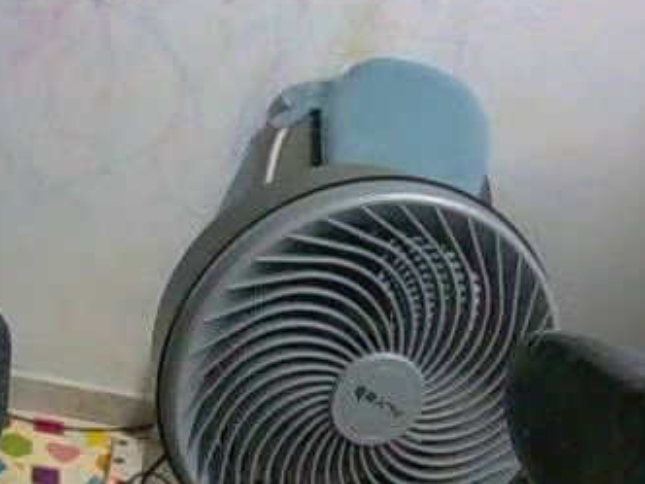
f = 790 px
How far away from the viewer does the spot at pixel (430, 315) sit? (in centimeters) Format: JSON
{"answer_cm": 49.3}
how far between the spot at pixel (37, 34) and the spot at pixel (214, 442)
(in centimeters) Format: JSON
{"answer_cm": 83.0}
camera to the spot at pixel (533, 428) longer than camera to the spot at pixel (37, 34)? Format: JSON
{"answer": false}
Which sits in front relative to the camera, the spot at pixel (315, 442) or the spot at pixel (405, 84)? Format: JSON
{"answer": "spot at pixel (315, 442)"}
